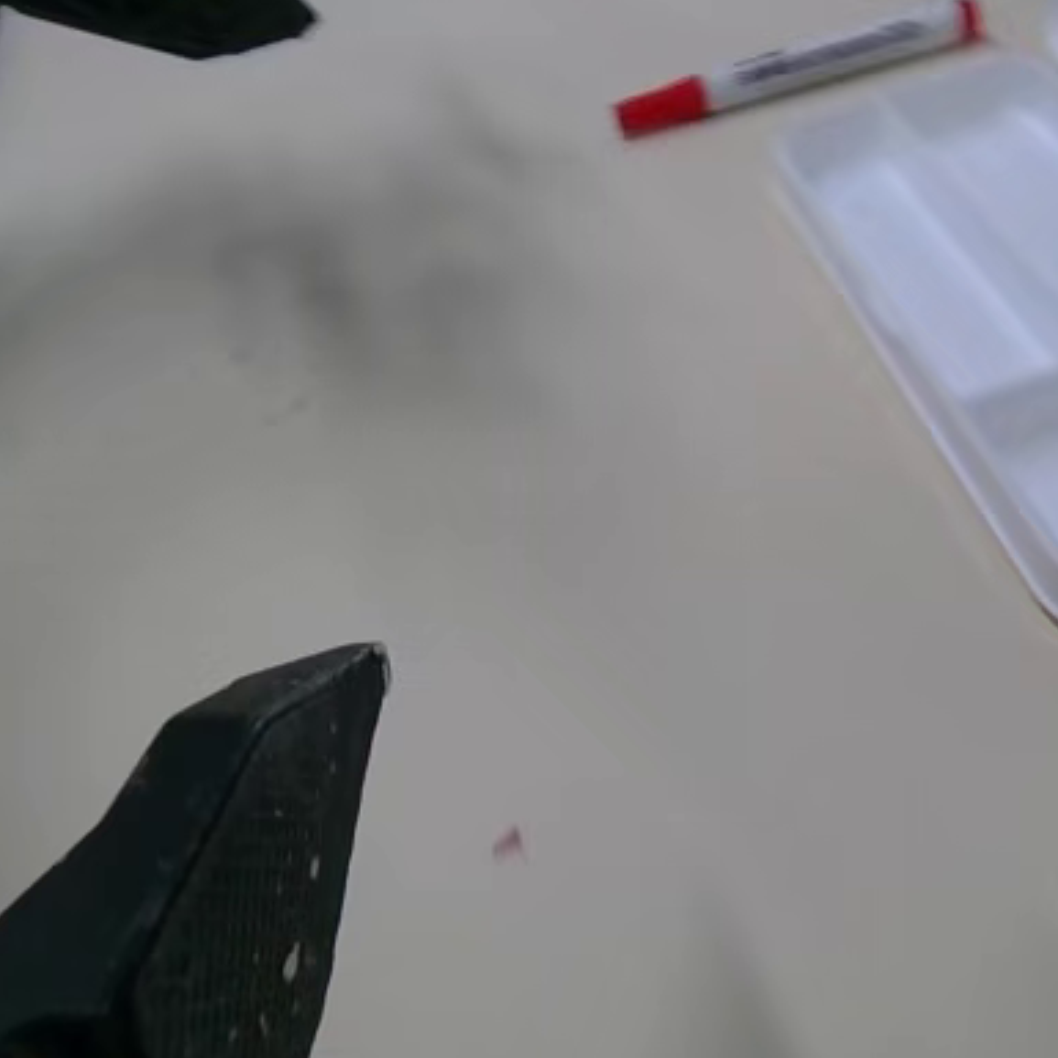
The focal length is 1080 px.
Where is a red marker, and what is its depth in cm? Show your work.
Pixel: (946, 23)
Opposite edges: (619, 118), (979, 15)
Span in pixels = √((979 - 619)² + (118 - 15)²) = 374 px
Real span ≈ 13.2 cm
Distance = focal length × real span / span in pixels = 1080 × 13.2 / 374 = 38.1 cm
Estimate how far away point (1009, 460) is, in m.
0.243
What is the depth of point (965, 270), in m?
0.294
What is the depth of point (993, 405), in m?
0.256
